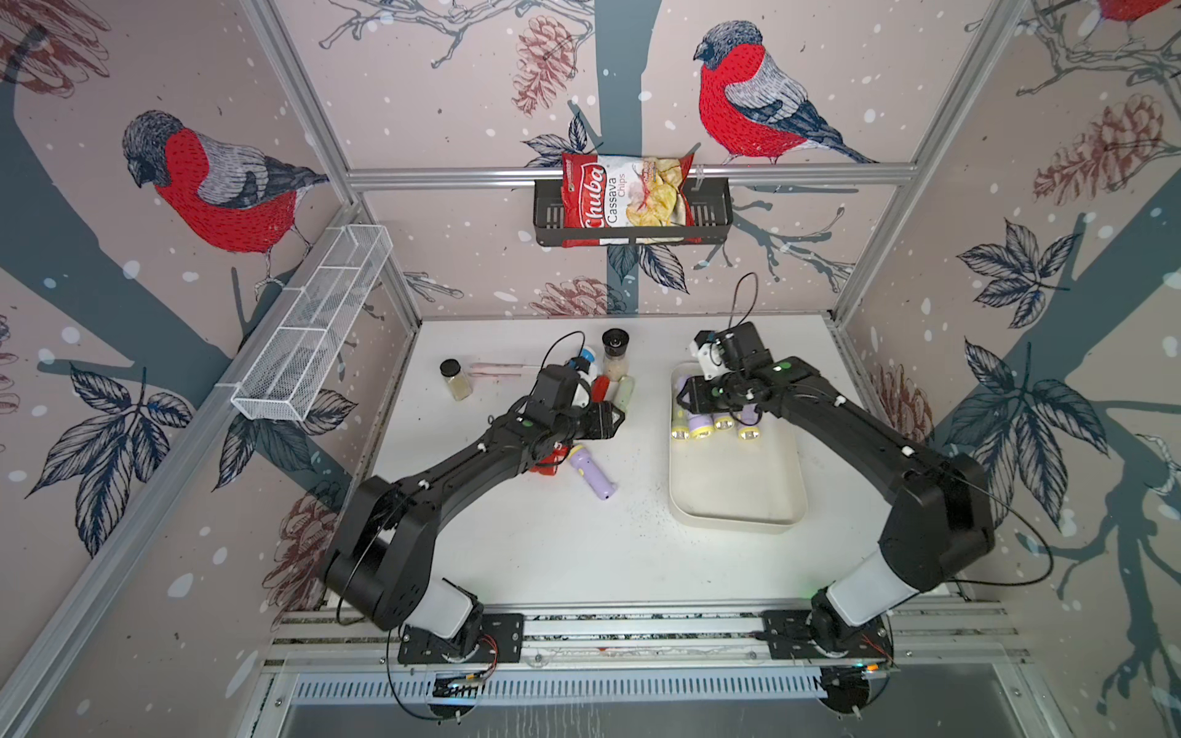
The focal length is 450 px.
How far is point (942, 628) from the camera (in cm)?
76.6
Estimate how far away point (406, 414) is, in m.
1.058
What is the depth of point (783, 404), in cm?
59.8
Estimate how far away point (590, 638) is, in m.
0.756
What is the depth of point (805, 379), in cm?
60.1
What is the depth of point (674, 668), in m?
0.724
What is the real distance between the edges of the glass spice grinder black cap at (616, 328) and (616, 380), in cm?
13.0
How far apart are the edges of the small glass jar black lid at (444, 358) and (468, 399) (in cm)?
11.7
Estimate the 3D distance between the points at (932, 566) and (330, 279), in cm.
102.4
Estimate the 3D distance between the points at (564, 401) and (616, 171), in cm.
47.3
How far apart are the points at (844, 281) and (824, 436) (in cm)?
71.6
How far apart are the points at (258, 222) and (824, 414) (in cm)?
92.0
